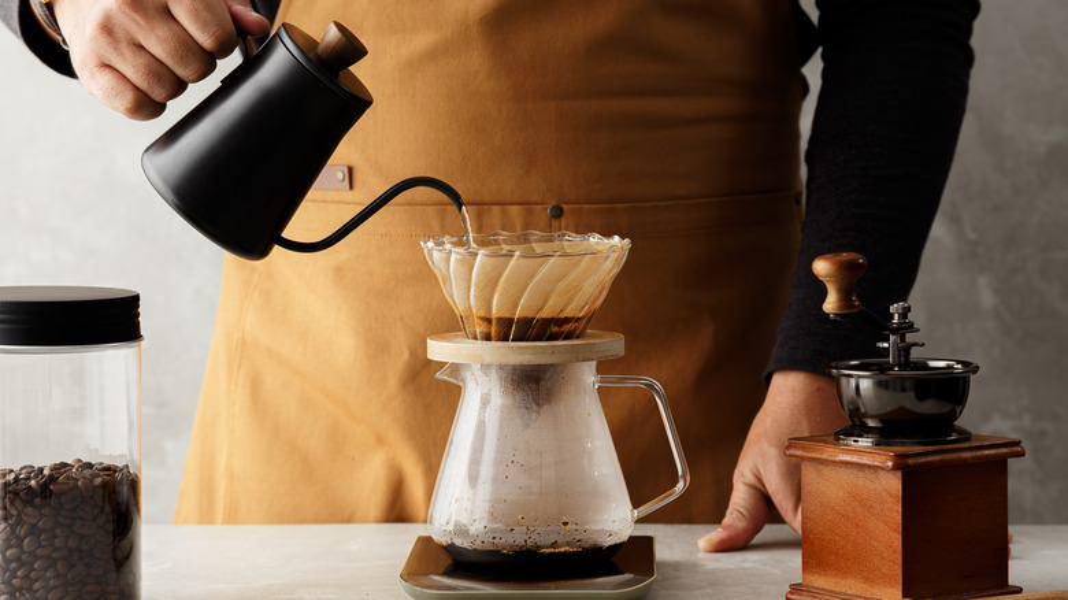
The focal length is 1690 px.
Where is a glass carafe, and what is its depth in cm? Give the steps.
Location: (536, 452)
Edges: (530, 343), (541, 562)
Apparent span = √((541 - 530)² + (562 - 343)²) = 219 px
True span ≈ 13.8 cm
Distance = focal length × true span / apparent span = 1690 × 13.8 / 219 = 106.5 cm
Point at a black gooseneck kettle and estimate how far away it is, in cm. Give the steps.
Location: (267, 143)
Edges: (182, 217), (366, 52)
Apparent span = √((366 - 182)² + (217 - 52)²) = 247 px
True span ≈ 15.1 cm
Distance = focal length × true span / apparent span = 1690 × 15.1 / 247 = 103.3 cm
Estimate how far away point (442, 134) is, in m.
1.437
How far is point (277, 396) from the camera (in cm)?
150.0
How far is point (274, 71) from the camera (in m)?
1.034
